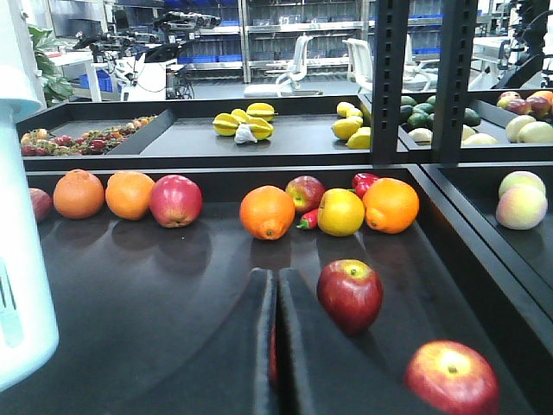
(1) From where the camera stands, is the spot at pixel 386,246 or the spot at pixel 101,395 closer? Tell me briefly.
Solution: Closer: the spot at pixel 101,395
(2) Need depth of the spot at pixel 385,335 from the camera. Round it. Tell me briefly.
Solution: Around 50 centimeters.
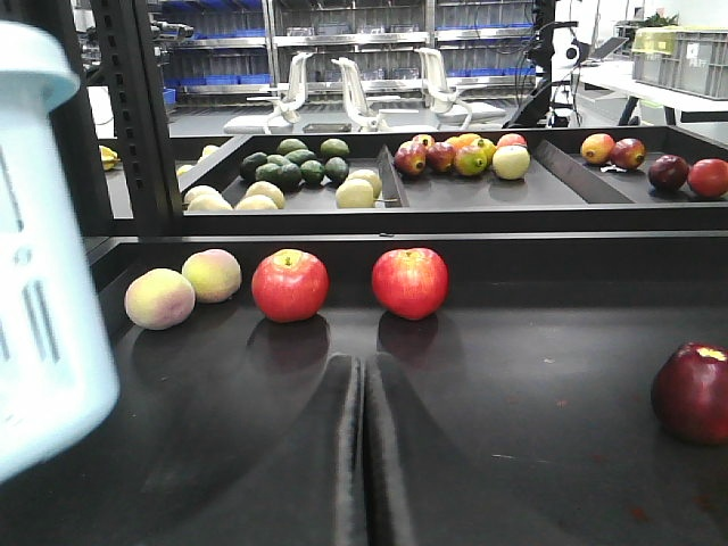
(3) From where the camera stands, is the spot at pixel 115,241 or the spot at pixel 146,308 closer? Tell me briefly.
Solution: Closer: the spot at pixel 146,308
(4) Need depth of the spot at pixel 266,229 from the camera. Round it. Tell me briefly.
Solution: Around 94 centimeters.
